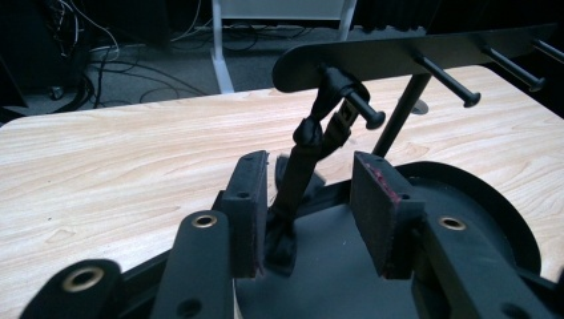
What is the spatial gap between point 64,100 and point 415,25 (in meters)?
2.39

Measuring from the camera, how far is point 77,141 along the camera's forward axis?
0.33m

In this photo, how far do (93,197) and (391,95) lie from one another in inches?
17.17

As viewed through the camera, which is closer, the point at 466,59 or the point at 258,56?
the point at 466,59

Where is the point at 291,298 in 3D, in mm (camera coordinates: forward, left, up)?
(244, -8, -118)

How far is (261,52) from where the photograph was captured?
175.9 cm

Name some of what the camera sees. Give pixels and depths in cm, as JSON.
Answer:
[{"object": "rack", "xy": [424, 51], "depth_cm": 16.1}, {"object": "black strap", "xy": [313, 150], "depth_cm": 14.8}, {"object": "peg", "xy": [365, 112], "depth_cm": 11.6}, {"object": "tray", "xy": [492, 200], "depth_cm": 31.7}]

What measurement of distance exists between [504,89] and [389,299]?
49.4 centimetres

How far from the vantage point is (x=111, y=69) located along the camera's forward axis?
4.789ft

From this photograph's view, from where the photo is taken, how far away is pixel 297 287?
9.86 inches

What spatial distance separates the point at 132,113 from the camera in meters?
0.37

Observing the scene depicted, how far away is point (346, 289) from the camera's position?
0.25 metres

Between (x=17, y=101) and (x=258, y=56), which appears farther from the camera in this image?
(x=258, y=56)

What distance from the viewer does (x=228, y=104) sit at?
1.331 feet

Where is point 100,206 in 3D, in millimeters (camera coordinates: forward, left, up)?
(279, 177, -46)

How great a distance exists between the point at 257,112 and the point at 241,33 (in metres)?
1.68

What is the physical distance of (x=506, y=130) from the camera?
1.455ft

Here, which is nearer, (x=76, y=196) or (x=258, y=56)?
(x=76, y=196)
